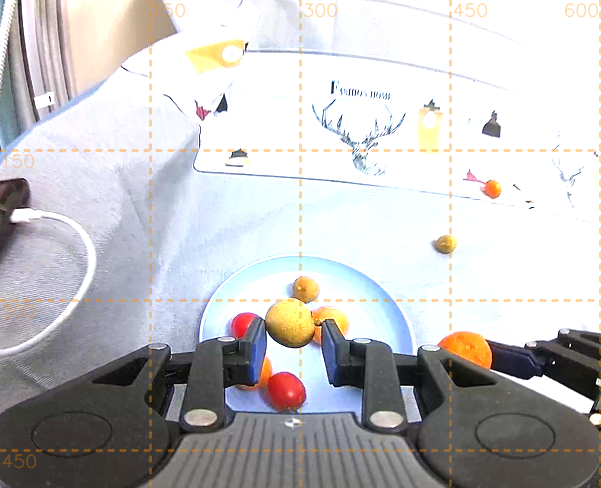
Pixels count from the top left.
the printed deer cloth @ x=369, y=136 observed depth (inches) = 23.7
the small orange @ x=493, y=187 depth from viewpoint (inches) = 20.9
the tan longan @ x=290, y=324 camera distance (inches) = 5.5
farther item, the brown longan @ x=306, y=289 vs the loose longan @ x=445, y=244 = loose longan
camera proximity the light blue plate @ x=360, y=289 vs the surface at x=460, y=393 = surface at x=460, y=393
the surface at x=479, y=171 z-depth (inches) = 23.7
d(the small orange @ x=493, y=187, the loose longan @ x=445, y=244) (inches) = 9.5
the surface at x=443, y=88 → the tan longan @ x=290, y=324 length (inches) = 24.5
